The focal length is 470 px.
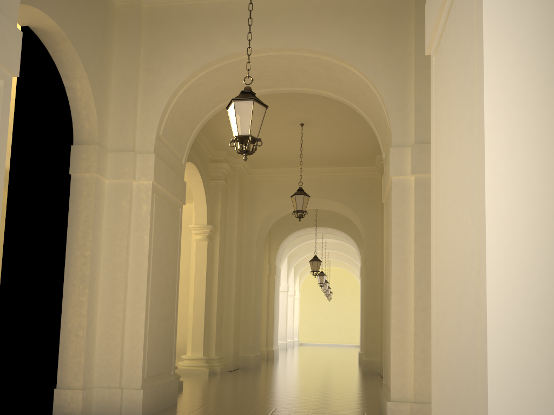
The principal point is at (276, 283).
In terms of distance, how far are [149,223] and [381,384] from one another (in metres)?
7.52

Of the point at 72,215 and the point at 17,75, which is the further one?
the point at 72,215

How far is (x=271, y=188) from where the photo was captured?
51.9ft

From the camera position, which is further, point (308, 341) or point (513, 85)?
point (308, 341)

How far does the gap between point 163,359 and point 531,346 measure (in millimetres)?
6534

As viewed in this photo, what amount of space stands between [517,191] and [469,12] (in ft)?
3.57

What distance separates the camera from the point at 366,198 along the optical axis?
15.3 metres

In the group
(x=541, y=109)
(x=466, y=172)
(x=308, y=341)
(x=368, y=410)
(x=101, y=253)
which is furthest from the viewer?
(x=308, y=341)

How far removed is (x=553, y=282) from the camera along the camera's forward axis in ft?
6.93

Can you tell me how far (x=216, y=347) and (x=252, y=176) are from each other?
19.3 ft

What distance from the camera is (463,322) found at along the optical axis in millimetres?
2564

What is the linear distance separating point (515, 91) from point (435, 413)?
6.92 feet

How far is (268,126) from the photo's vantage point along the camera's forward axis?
12379mm

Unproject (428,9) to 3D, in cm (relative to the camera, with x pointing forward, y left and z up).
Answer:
(364, -116, 211)

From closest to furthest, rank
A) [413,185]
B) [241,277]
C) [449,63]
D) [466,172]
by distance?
[466,172] < [449,63] < [413,185] < [241,277]

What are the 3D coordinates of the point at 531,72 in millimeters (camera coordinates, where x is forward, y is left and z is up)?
(2214, -1187, 987)

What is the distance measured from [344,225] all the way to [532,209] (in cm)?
1792

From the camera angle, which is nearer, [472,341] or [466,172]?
[472,341]

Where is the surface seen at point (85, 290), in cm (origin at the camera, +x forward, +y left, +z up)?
(684, 276, -12)

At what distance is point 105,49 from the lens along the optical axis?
284 inches

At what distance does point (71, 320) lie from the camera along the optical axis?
683 cm

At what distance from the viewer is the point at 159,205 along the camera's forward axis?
7.57 metres

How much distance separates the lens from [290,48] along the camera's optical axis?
7.19m
